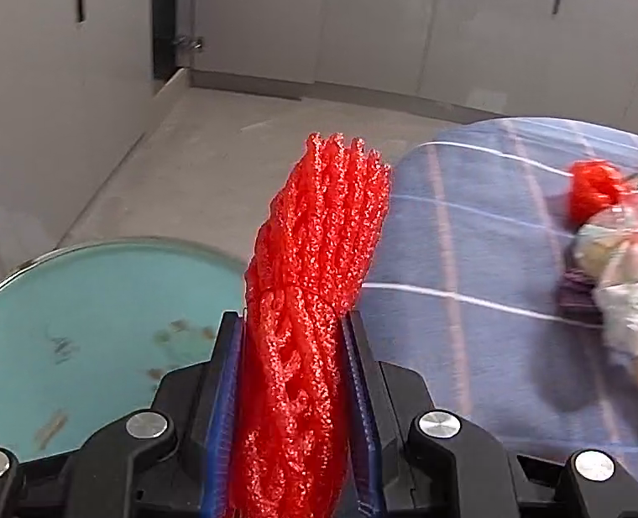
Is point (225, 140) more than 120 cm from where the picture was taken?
yes
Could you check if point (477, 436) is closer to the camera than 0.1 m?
yes
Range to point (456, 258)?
0.319 m
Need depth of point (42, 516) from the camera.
0.064 m
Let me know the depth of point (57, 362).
0.328 m
